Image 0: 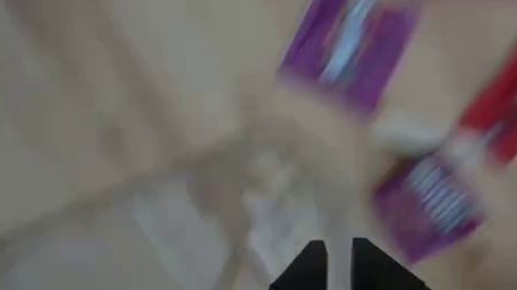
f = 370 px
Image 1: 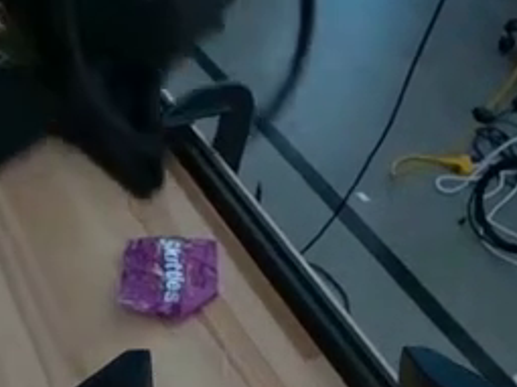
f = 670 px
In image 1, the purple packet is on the left.
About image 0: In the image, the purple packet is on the right.
